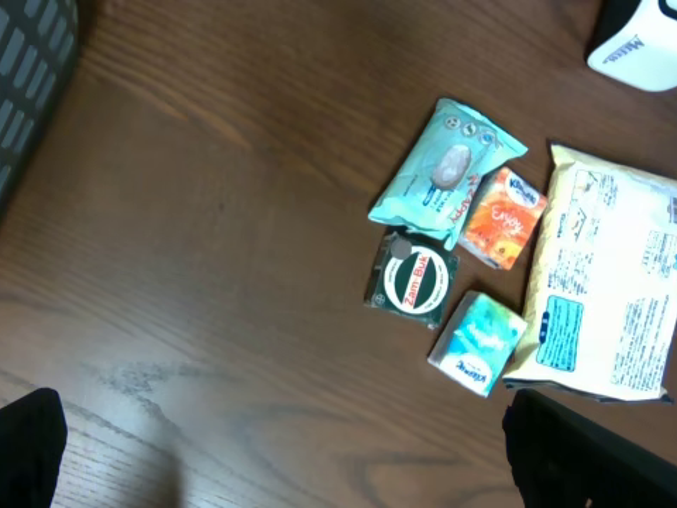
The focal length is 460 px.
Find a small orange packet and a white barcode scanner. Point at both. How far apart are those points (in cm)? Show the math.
Small orange packet: at (511, 205), depth: about 38.1 cm
White barcode scanner: at (662, 37), depth: about 37.6 cm
Gap in the image plane: about 18.6 cm
Depth gap = 38.1 - 37.6 = 0.5 cm
Total distance = sqrt(gap in the image plane^2 + depth gap^2) = sqrt(18.6^2 + 0.5^2) = 18.6 cm
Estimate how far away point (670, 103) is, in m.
0.44
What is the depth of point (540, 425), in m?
0.08
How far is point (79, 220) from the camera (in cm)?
37.0
